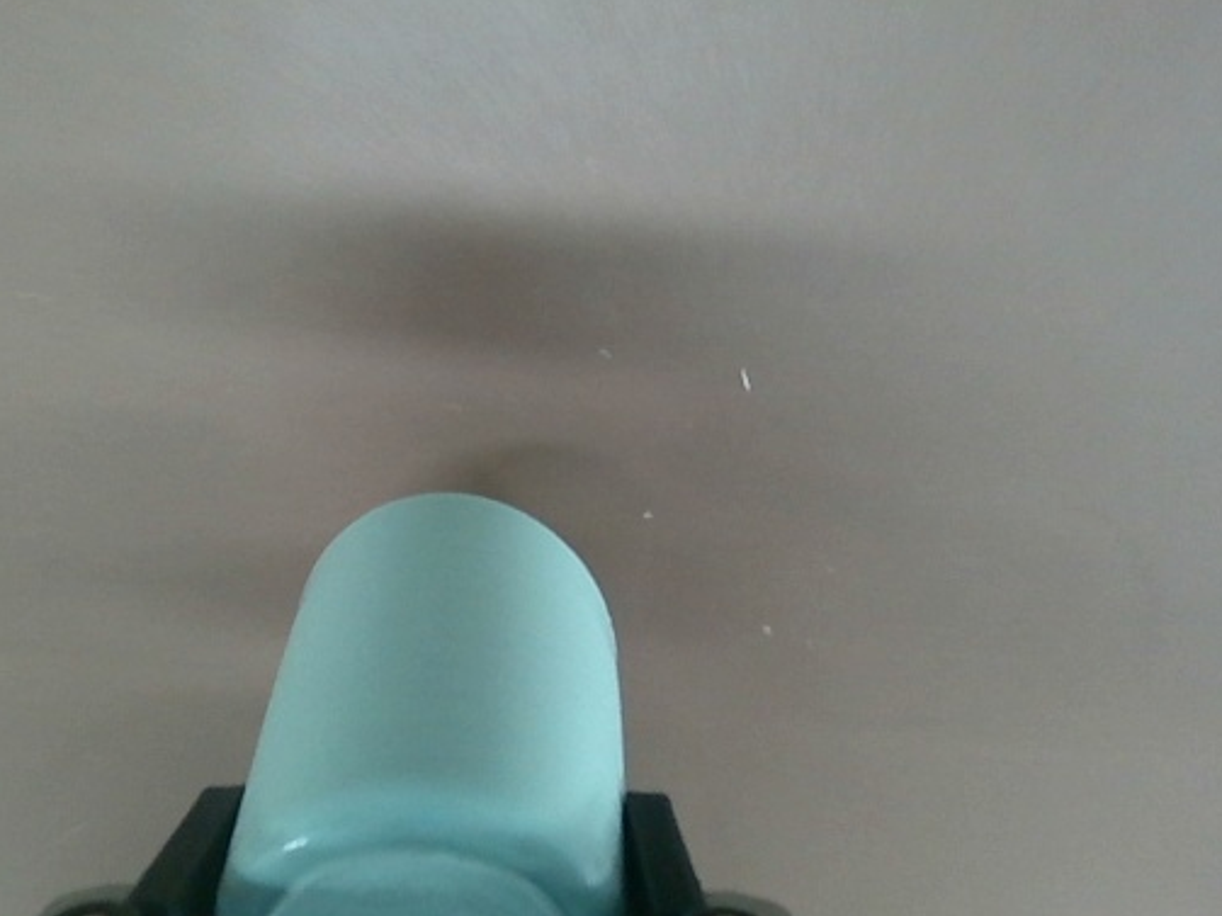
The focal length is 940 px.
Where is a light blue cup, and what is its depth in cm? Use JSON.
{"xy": [419, 905], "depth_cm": 12.5}
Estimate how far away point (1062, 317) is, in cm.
25.7
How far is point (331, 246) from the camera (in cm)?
25.2
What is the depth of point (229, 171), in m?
0.245
